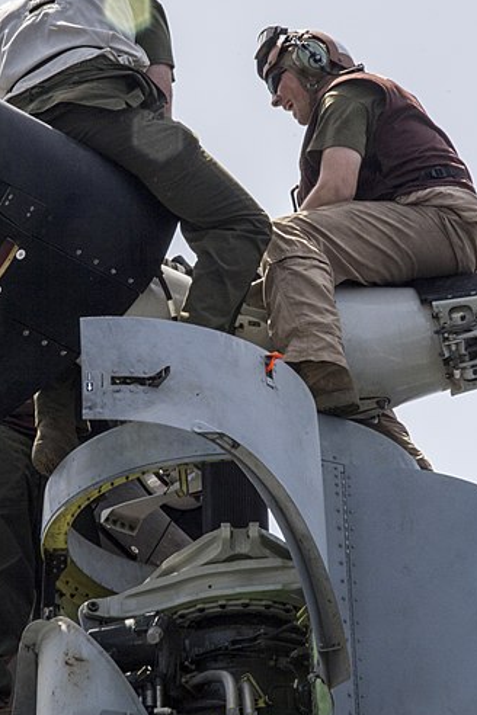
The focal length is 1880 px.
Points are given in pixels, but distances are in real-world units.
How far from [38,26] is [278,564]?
324 cm

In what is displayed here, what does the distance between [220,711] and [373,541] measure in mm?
1184

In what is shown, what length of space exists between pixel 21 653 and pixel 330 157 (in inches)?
139

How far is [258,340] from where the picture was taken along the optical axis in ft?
34.4

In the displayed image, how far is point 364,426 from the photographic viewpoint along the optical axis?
10.4 metres

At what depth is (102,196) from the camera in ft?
32.8

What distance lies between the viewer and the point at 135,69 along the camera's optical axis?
10380 millimetres

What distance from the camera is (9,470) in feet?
39.4

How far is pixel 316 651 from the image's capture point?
358 inches

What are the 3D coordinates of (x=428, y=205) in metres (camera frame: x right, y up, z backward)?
(1.14, 0.91, -11.24)

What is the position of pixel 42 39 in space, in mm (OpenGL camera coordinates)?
(-1080, 1754, -10335)

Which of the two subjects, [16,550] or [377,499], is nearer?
[377,499]

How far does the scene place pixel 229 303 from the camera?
32.9 feet

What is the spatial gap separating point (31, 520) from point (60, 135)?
296 centimetres

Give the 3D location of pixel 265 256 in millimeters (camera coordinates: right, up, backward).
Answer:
(149, 561, -10415)

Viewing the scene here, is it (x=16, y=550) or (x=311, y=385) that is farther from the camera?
(x=16, y=550)

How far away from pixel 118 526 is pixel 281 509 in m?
3.26

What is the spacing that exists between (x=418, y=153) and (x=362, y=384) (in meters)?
1.77

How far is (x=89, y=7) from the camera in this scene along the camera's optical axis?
411 inches

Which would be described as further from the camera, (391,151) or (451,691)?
(391,151)

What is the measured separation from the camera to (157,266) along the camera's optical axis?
408 inches
